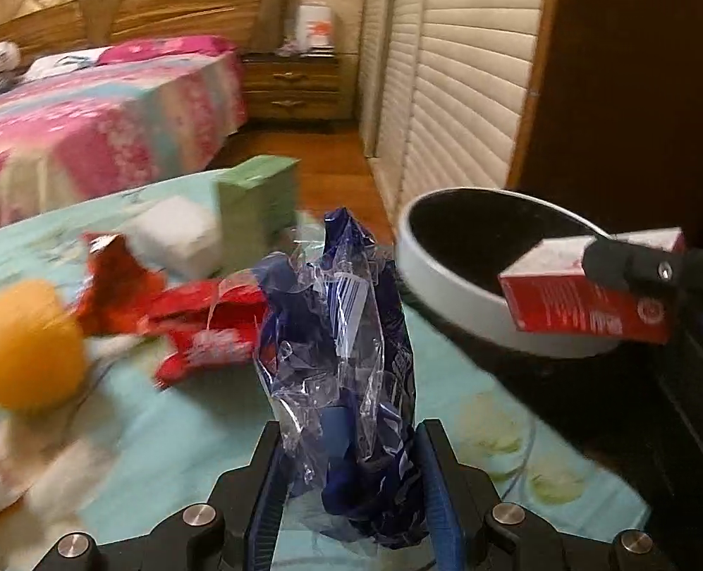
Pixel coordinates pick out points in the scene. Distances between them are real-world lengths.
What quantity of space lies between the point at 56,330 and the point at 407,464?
0.16m

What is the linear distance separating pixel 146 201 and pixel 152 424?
0.828 ft

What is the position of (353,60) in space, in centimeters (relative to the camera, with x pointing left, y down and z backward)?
(-1.3, -122.3, -219.4)

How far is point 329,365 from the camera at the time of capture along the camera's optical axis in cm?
10.9

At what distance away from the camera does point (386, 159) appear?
5.014 ft

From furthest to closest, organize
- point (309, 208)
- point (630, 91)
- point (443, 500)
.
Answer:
1. point (309, 208)
2. point (630, 91)
3. point (443, 500)

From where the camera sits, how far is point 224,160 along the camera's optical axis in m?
1.72

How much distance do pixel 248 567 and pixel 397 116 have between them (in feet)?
4.71

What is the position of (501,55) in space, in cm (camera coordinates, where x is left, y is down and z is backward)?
(-21.7, -34.0, -55.9)

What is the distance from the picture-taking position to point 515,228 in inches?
14.68

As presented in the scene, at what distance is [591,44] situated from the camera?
0.38 metres

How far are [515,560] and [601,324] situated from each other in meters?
0.13

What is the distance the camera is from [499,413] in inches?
8.14

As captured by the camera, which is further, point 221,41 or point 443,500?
point 221,41

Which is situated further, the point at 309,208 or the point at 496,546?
the point at 309,208

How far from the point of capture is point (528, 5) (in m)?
0.46

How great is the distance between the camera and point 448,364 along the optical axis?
23.3cm

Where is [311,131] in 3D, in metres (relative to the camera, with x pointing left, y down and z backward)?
(0.200, -0.779, -2.143)

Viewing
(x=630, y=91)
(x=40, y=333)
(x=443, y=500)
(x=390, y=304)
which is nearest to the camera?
(x=443, y=500)

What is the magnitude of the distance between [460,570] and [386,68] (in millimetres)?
1791

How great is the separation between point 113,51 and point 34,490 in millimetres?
2107

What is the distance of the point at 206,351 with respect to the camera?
0.18 m

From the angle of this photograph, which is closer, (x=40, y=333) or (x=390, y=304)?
(x=390, y=304)
